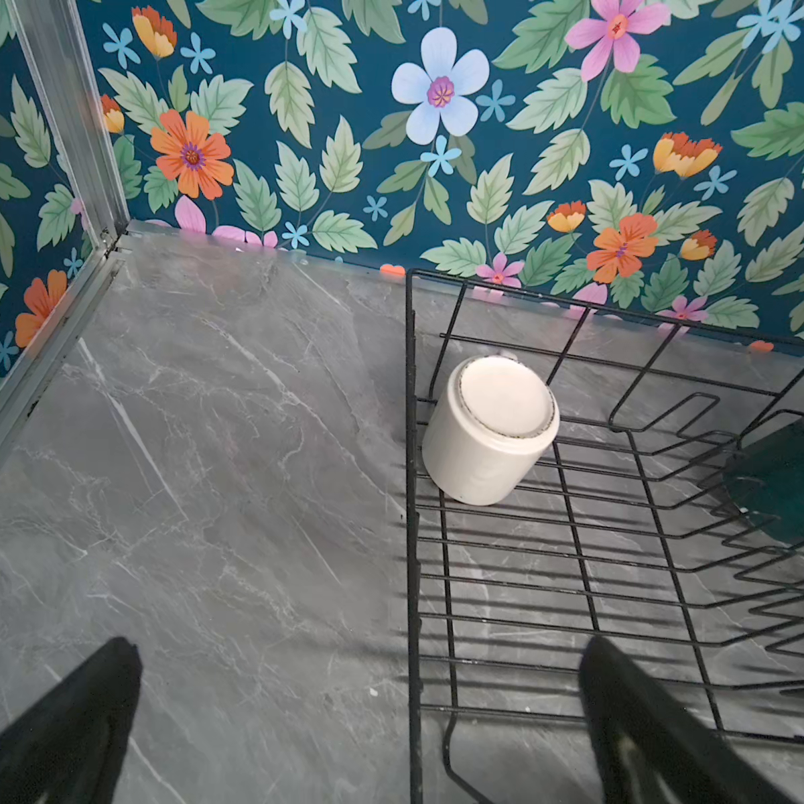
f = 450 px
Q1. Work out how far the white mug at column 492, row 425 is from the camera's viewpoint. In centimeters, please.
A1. 30.4 cm, roughly.

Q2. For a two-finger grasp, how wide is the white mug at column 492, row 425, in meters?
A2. Around 0.110 m across.

